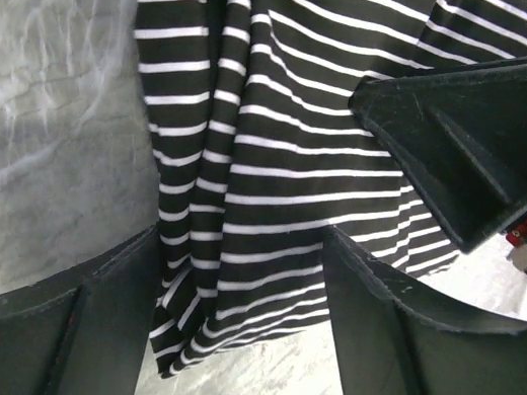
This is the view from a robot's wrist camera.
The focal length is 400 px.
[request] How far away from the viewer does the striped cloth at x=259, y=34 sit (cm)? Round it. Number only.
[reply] 12
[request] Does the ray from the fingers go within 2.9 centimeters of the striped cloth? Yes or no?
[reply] no
